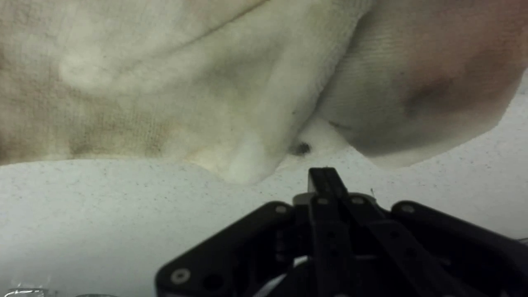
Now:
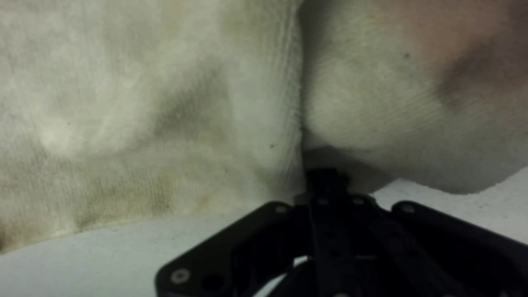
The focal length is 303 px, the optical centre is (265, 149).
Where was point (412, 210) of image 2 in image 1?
on the gripper
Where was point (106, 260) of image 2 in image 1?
hidden
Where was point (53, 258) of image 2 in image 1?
hidden
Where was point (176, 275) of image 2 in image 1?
on the gripper
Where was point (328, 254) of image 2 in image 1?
on the gripper
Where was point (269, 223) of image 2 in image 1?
on the gripper
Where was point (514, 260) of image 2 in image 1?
on the gripper
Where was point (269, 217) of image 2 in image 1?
on the gripper
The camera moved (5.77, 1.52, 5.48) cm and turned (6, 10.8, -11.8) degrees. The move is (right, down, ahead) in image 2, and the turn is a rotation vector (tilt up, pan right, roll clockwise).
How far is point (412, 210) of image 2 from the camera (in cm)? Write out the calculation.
Same point in image 1: it moves with the camera, so can't triangulate
Estimated depth ≈ 11.8 cm
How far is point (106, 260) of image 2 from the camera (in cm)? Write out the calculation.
Same point in image 1: hidden, so can't triangulate
Estimated depth ≈ 24.7 cm
